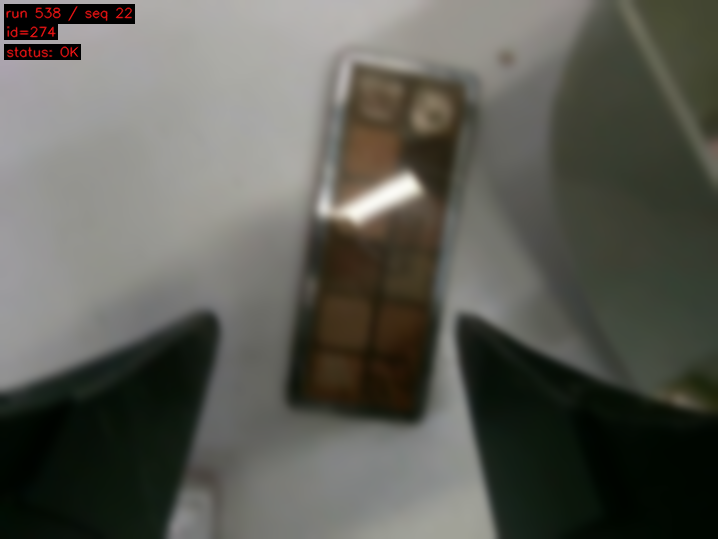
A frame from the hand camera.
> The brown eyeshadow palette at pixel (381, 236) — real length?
My estimate is 13.1 cm.
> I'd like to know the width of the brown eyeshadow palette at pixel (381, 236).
I'd estimate 5.3 cm.
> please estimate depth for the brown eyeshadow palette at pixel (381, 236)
Maybe 16.0 cm.
